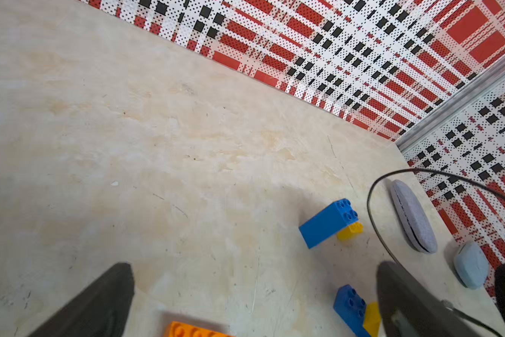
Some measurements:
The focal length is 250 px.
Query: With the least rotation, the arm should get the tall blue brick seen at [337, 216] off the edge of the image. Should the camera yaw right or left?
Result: Left
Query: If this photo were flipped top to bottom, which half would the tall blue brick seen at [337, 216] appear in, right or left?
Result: Right
